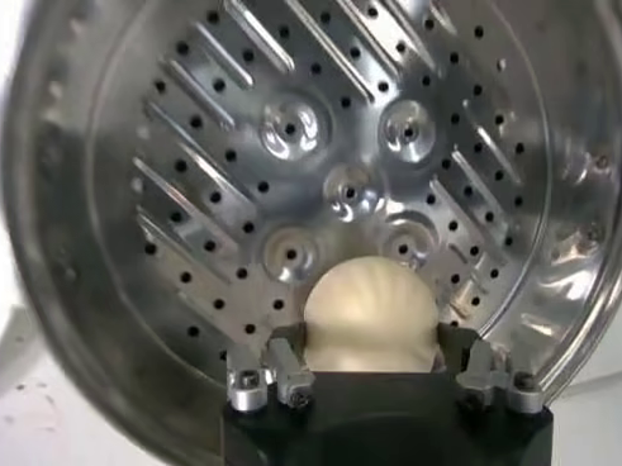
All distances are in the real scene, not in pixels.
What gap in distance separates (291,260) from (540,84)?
0.189 m

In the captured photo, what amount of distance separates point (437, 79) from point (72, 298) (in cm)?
22.3

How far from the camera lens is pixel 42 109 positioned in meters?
0.168

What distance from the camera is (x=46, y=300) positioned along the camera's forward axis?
0.180m

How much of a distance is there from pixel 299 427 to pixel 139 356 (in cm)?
11.3

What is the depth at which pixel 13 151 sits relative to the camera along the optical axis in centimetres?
16.2

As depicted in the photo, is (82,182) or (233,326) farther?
(233,326)

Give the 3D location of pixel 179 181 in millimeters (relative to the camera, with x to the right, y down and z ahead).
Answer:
(-70, -28, 231)

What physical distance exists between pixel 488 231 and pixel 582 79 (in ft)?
0.342

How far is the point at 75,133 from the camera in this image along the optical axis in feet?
0.623

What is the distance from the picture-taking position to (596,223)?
0.231m

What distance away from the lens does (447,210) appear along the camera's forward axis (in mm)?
261

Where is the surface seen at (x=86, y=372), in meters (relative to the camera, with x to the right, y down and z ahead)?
(-0.093, 0.059, 0.183)

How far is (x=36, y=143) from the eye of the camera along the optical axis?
0.552 ft

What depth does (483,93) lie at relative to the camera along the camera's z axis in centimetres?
25.1

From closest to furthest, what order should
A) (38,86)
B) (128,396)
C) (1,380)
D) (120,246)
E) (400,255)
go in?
1. (38,86)
2. (128,396)
3. (120,246)
4. (400,255)
5. (1,380)

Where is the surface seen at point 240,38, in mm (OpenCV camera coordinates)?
(-37, -103, 225)

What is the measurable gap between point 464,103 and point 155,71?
0.580ft

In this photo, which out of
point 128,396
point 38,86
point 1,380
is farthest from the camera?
point 1,380

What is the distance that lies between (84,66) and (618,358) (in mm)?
632

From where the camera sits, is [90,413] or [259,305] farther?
[90,413]

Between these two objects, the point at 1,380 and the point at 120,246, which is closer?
the point at 120,246

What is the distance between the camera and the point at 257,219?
243mm
